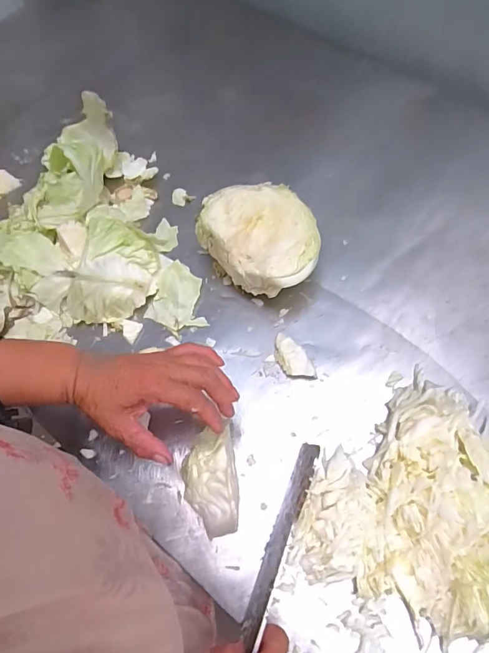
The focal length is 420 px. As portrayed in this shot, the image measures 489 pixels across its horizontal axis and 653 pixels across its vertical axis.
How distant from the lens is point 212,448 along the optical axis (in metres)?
0.435

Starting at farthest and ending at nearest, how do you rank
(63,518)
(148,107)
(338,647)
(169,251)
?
(148,107) > (169,251) > (338,647) > (63,518)

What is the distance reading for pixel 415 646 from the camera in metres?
0.392

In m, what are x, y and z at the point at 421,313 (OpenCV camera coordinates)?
(0.227, -0.017, 0.544)

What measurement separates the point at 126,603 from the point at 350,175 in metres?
0.623

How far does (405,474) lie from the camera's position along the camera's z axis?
436 mm

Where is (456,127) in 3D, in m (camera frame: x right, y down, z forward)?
(0.356, -0.335, 0.712)

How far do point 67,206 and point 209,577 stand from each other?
484mm

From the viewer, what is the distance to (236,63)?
0.834 metres

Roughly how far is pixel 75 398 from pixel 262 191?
343mm

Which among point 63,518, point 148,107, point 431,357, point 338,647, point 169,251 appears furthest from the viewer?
point 148,107

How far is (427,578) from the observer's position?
0.397 metres

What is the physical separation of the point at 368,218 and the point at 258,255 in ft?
0.678

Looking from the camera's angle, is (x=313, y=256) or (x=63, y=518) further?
(x=313, y=256)

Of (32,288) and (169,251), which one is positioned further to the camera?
(169,251)

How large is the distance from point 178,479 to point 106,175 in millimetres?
464

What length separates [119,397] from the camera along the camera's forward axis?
37.0cm

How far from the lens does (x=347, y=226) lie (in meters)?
0.617

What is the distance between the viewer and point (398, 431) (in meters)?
0.465

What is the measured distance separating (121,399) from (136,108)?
0.636 m

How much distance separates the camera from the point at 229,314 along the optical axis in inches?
22.23

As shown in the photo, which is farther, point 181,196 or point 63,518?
point 181,196

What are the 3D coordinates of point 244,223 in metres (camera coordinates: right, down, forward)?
(0.000, -0.128, 0.524)
